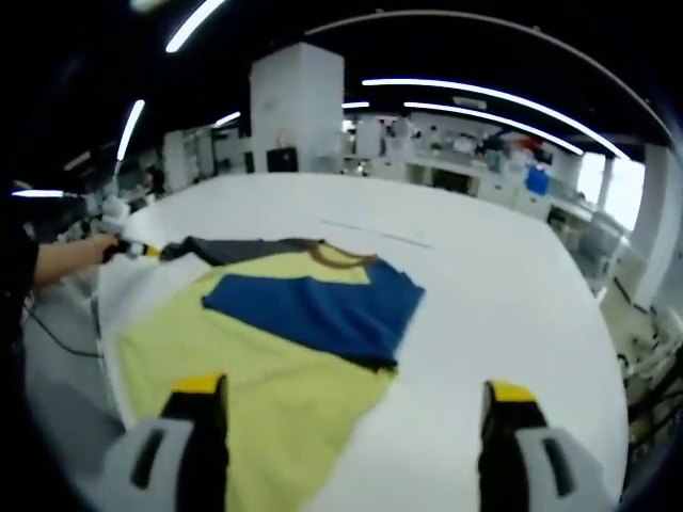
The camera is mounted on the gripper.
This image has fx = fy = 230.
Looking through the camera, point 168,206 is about ninety-two centimetres away.
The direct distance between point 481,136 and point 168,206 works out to six hundred eighty-two centimetres.
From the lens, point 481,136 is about four hundred forty-nine centimetres away.
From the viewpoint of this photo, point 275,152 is two hundred thirty-seven centimetres away.
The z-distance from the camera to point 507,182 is one hundred sixty-seven centimetres.
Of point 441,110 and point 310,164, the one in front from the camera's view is point 310,164.
